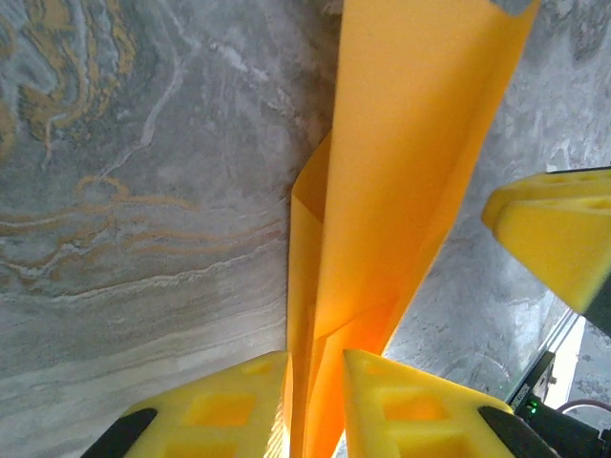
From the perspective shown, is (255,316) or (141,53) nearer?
(141,53)

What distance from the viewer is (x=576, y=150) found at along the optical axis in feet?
1.063

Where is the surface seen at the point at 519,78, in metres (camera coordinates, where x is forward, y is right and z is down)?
(0.207, 0.117, -0.084)

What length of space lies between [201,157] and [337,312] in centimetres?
7.2

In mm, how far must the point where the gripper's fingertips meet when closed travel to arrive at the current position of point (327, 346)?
38

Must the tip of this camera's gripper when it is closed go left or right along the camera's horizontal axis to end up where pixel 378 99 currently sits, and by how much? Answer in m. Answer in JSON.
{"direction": "right", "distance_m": 0.021}

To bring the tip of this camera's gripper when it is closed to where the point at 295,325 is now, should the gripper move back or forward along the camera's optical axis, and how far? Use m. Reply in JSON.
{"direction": "forward", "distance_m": 0.029}

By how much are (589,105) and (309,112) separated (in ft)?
1.082

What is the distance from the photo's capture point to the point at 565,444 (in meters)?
0.335

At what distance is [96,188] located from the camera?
7.5cm

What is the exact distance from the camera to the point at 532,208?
0.422 feet

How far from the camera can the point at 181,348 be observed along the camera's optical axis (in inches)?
3.81

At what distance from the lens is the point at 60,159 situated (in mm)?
70

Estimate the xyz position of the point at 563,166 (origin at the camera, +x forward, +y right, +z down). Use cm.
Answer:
(30.7, 21.0, -5.2)

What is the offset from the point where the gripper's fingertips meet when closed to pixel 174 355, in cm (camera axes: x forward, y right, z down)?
(0.3, -3.6, -0.3)

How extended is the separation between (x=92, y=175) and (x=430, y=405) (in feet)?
0.259

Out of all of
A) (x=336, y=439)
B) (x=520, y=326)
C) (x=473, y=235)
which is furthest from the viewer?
(x=520, y=326)

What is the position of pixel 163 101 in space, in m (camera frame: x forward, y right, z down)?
(0.080, -0.032, -0.028)

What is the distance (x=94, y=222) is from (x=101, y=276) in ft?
0.039

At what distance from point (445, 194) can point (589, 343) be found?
590 millimetres

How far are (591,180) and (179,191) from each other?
0.512 ft

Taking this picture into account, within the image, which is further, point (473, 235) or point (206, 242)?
point (473, 235)

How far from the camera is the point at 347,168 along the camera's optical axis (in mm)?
122

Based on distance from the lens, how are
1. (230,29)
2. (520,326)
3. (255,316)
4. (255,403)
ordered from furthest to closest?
(520,326), (255,316), (230,29), (255,403)

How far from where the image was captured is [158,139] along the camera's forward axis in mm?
81

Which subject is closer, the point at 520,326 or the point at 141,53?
the point at 141,53

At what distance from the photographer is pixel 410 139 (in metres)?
0.141
